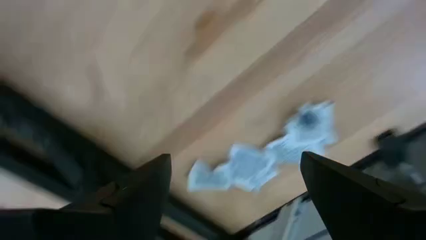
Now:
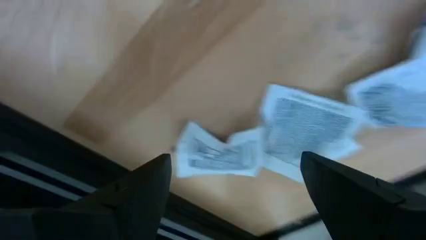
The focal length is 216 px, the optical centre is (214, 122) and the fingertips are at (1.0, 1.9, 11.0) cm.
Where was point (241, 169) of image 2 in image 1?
[221, 185]
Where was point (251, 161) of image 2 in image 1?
[226, 181]
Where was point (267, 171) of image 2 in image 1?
[234, 187]
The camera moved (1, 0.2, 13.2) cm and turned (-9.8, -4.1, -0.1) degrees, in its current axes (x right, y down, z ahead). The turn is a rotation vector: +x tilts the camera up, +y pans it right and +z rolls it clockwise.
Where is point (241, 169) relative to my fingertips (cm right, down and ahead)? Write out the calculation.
Same point in image 1: (221, 185)
Lens distortion: small
With the camera's turn undone = (221, 185) rotated by (9.8, 4.1, 0.1) degrees = (236, 147)
Shift in y = 147 - 169 = -22 px
Pixels from centre = 147 - 122 = 25 px
Depth = (focal length * move down - pixels from centre * move ahead) / shift = (216 * 0.2 - 25 * 13.2) / (-22) = (43.2 - 330) / (-22) = -286.8 / (-22) = 13.0 cm
Right of the camera = (x - centre x) * depth / focal length = (241 - 214) * 13.0 / 216 = 1.6 cm
Down from the camera = (y - centre y) * depth / focal length = (169 - 122) * 13.0 / 216 = 2.8 cm
Offset = (right, down, depth) - fingertips = (1.6, 2.8, 13.0) - (1.0, 1.9, 11.0) = (0.6, 0.9, 2.0) cm
Is that point where the fingertips would close? no
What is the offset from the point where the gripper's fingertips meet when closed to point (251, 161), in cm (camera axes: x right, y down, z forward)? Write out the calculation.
Same point in image 1: (226, 181)
Lens distortion: small
With the camera's turn undone = (226, 181) rotated by (9.8, 4.1, 0.1) degrees = (241, 143)
Shift in y = 143 - 161 = -18 px
Pixels from centre = 143 - 122 = 21 px
Depth = (focal length * move down - pixels from centre * move ahead) / shift = (216 * 0.2 - 21 * 13.2) / (-18) = (43.2 - 277.2) / (-18) = -234 / (-18) = 13.0 cm
Right of the camera = (x - centre x) * depth / focal length = (251 - 214) * 13.0 / 216 = 2.2 cm
Down from the camera = (y - centre y) * depth / focal length = (161 - 122) * 13.0 / 216 = 2.3 cm
Offset = (right, down, depth) - fingertips = (2.2, 2.3, 13.0) - (1.0, 1.9, 11.0) = (1.2, 0.4, 2.0) cm
Is that point where the fingertips would close? no
